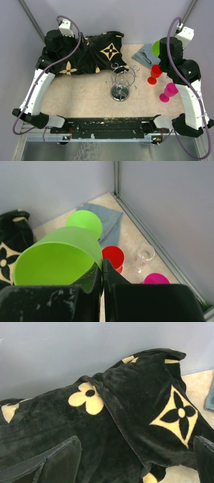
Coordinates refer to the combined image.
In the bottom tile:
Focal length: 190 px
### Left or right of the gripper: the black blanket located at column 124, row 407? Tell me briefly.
Confirmed: left.

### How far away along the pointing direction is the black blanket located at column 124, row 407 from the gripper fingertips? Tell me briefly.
Approx. 20.5 cm.

